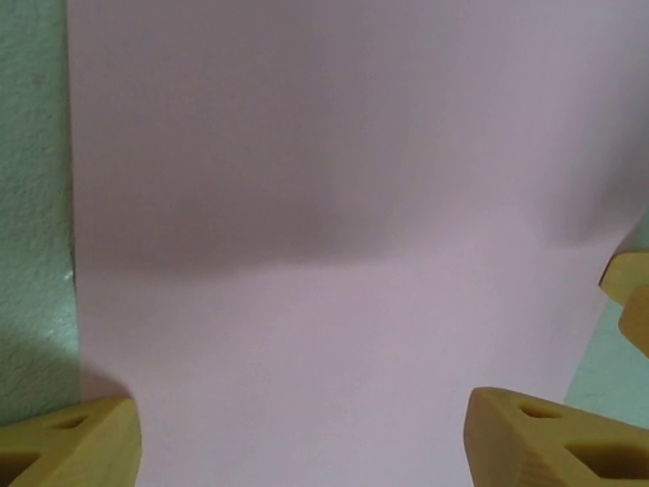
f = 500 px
How far does the camera sit from the surface at x=245, y=239 in millimeters?
Answer:
91
Estimate the distance between the camera and the surface at x=111, y=192. Use millimeters.
Answer:
73
Ranking the surface at x=322, y=224 and the surface at x=309, y=10 by distance from the camera, which comes out farther?
Answer:
surface at x=322, y=224
dist the surface at x=207, y=396 to the surface at x=157, y=479 in millimeters?
Answer:
21
Which sits further from the lens, the surface at x=564, y=270 or the surface at x=157, y=479?
Answer:
surface at x=564, y=270
